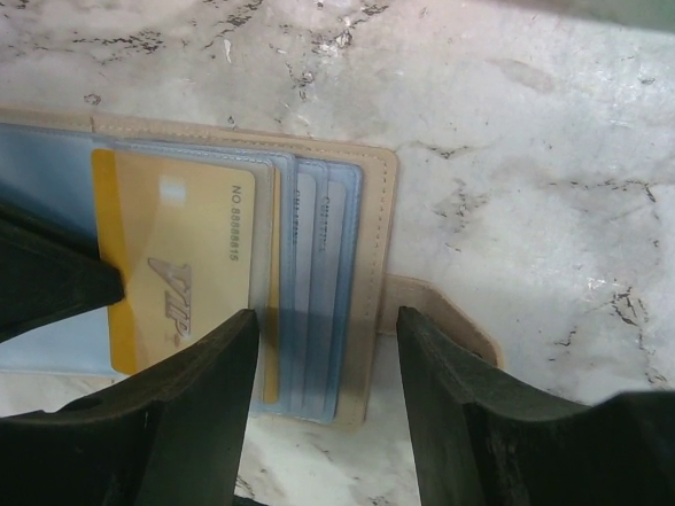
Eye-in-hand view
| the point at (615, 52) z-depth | 0.12 metres |
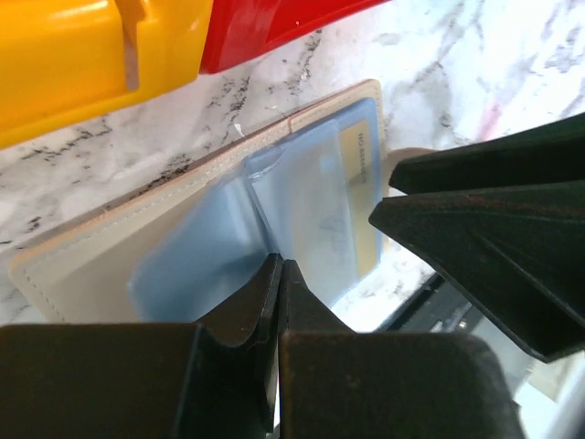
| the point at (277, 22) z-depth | 0.08 metres |
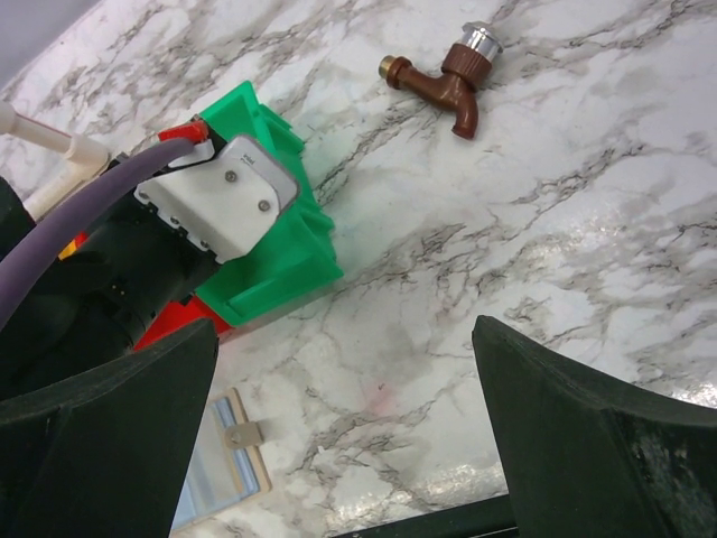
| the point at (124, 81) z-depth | 0.55 metres |
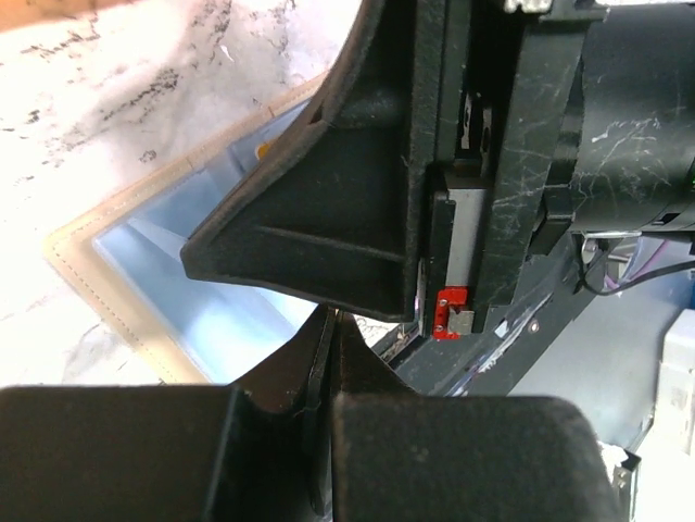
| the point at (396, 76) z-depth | 0.09 metres |
